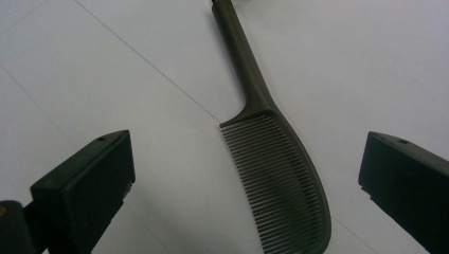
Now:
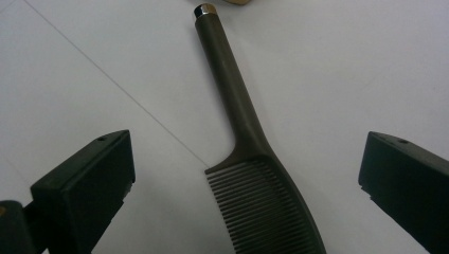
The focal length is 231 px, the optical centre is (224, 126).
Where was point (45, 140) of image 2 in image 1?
[82, 102]
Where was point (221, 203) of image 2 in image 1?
[234, 151]
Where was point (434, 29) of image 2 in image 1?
[413, 15]
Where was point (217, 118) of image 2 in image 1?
[230, 84]
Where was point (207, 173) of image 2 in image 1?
[221, 126]
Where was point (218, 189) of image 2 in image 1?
[231, 140]
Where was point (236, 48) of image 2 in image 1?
[246, 29]
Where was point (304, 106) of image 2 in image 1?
[304, 75]
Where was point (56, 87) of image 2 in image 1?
[93, 60]
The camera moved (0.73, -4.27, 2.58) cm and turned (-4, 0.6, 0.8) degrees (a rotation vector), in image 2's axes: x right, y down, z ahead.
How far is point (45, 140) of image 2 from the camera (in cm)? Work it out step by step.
Match in image 1: (82, 102)
Lens distortion: small
Corrected for the turn = (82, 102) rotated by (4, -0.6, -0.8) degrees = (77, 87)
Parallax in y = 87 − 140 = -53 px
Pixels from centre = 87 − 126 = -39 px
Depth = (focal length × move down − pixels from centre × move ahead) ÷ parallax = (231 × (-4.27) − (-39) × 2.58) ÷ (-53) = (-986.37 − (-100.62)) ÷ (-53) = -885.75 ÷ (-53) = 16.7 cm
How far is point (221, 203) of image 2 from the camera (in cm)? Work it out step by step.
Match in image 1: (234, 151)
Lens distortion: small
Corrected for the turn = (234, 151) rotated by (4, -0.6, -0.8) degrees = (232, 135)
Parallax in y = 135 − 203 = -68 px
Pixels from centre = 135 − 126 = 9 px
Depth = (focal length × move down − pixels from centre × move ahead) ÷ parallax = (231 × (-4.27) − 9 × 2.58) ÷ (-68) = (-986.37 − 23.22) ÷ (-68) = -1009.59 ÷ (-68) = 14.8 cm
